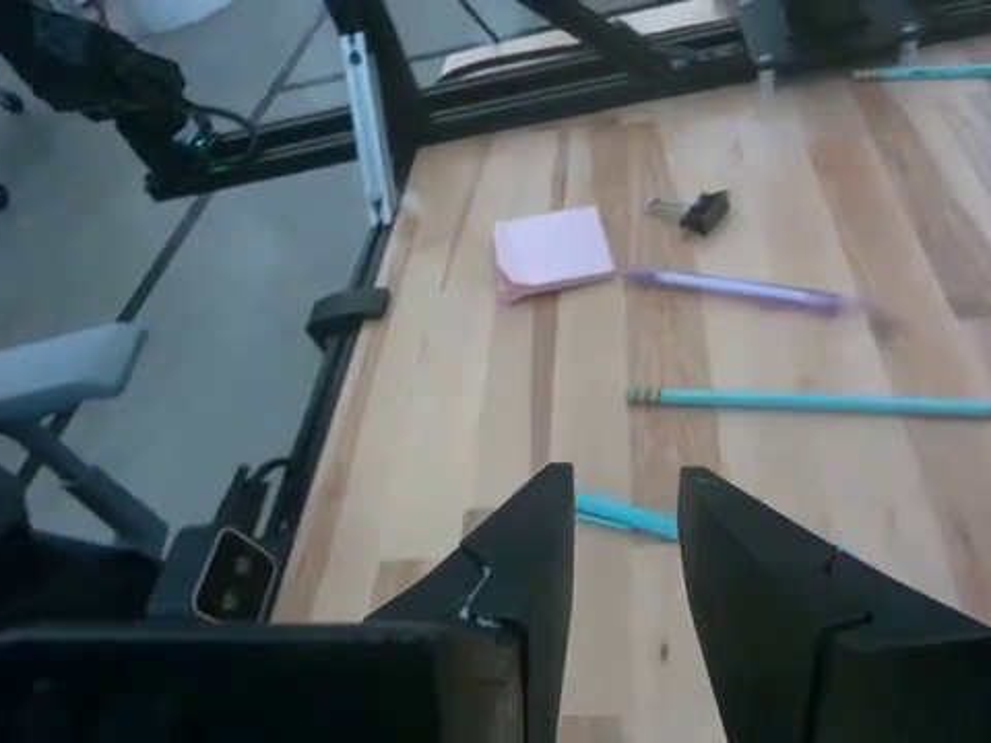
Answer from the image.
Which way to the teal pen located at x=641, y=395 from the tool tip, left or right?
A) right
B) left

A

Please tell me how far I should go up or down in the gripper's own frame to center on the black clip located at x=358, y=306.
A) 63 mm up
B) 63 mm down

B

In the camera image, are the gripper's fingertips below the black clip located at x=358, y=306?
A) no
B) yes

B

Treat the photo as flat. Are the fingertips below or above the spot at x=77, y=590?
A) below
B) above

B

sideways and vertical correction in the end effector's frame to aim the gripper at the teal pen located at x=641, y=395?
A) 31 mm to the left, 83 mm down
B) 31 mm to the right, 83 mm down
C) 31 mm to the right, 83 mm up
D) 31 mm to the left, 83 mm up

B

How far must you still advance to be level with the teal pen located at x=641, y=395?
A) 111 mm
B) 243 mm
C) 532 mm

B

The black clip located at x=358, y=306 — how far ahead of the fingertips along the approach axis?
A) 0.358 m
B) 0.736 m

A

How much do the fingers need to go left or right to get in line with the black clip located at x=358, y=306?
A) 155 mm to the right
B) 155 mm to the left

B

